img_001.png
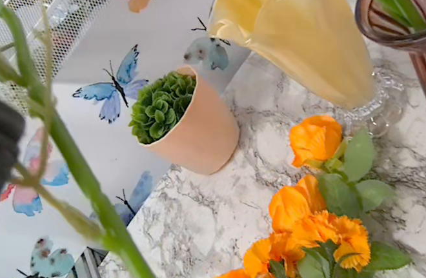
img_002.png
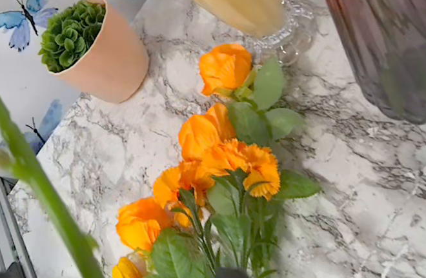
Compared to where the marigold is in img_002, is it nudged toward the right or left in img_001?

right

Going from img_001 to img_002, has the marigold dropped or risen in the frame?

risen

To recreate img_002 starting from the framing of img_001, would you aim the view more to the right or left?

right

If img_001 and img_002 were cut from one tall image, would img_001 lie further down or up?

up

